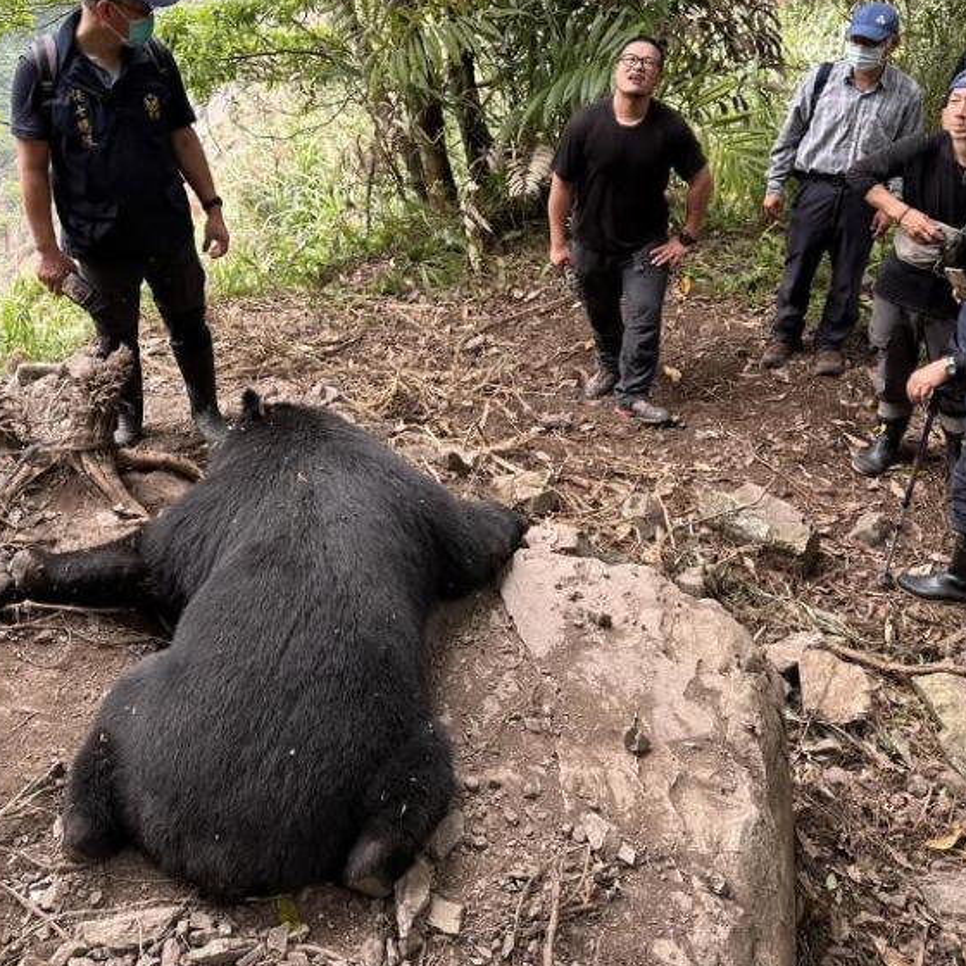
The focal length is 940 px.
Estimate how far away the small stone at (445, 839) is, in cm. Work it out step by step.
Edge pixels: (464, 814), (429, 856)
Real span ≈ 13.5 cm
Apparent span = √((464 - 429)² + (856 - 814)²) = 55 px
Depth = focal length × real span / apparent span = 940 × 13.5 / 55 = 230.7 cm
